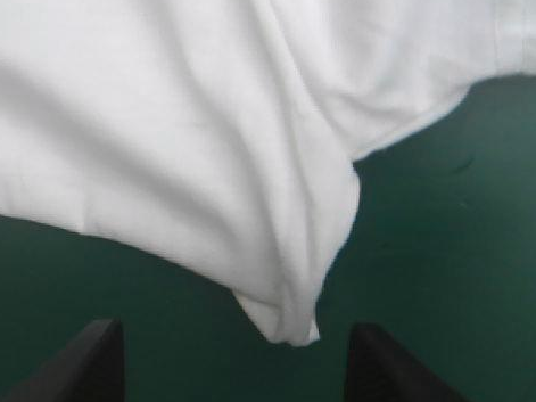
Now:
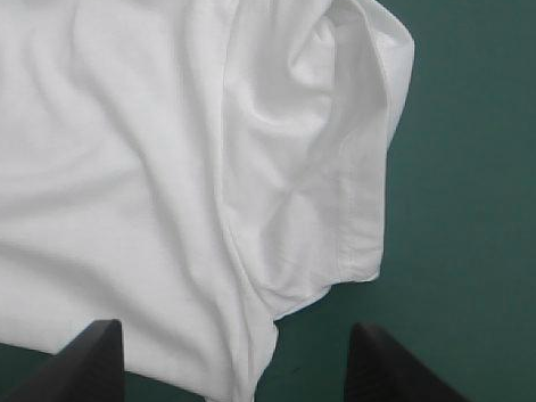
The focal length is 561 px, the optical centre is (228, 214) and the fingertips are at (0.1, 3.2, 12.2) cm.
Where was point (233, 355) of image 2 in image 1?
[279, 229]
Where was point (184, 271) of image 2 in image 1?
[190, 77]
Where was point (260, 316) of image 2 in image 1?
[326, 153]
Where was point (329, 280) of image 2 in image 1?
[471, 72]
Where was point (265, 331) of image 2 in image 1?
[337, 183]
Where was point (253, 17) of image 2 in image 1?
out of view
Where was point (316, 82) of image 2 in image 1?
out of view
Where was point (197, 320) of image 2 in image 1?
[216, 164]
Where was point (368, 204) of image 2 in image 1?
out of view
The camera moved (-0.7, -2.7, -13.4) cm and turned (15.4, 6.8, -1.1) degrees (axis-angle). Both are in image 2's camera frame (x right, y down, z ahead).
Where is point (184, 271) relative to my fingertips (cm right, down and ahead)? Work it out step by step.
In image 1: (190, 77)
Lens distortion: small
With the camera's turn undone = (190, 77) rotated by (-15.4, -6.8, 1.1) degrees = (125, 228)
Shift in x = 125 - 184 = -59 px
Pixels from centre = 125 - 228 = -103 px
Depth = (focal length · move right - pixels from centre · move ahead) / shift = (561 · (-0.7) - (-103) · (-13.4)) / (-59) = (-392.7 - 1380.2) / (-59) = -1772.9 / (-59) = 30.0 cm
Right of the camera = (x - centre x) · depth / focal length = (184 - 228) · 30.0 / 561 = -2.4 cm
Down from the camera = (y - centre y) · depth / focal length = (271 - 214) · 30.0 / 561 = 3.0 cm
From the fingertips = (right, down, depth) - fingertips = (-2.4, 3.0, 30.0) - (0.1, 3.2, 12.2) = (-2.5, -0.2, 17.8) cm
Between the fingers? no
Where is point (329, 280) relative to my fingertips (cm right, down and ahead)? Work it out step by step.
In image 1: (471, 72)
Lens distortion: small
With the camera's turn undone = (471, 72) rotated by (-15.4, -6.8, 1.1) degrees = (391, 232)
Shift in x = 391 - 329 = 62 px
Pixels from centre = 391 - 228 = 163 px
Depth = (focal length · move right - pixels from centre · move ahead) / shift = (561 · (-0.7) - 163 · (-13.4)) / 62 = (-392.7 - (-2184.2)) / 62 = 1791.5 / 62 = 28.9 cm
Right of the camera = (x - centre x) · depth / focal length = (329 - 228) · 28.9 / 561 = 5.2 cm
Down from the camera = (y - centre y) · depth / focal length = (280 - 214) · 28.9 / 561 = 3.4 cm
From the fingertips = (right, down, depth) - fingertips = (5.2, 3.4, 28.9) - (0.1, 3.2, 12.2) = (5.1, 0.2, 16.7) cm
Between the fingers? no
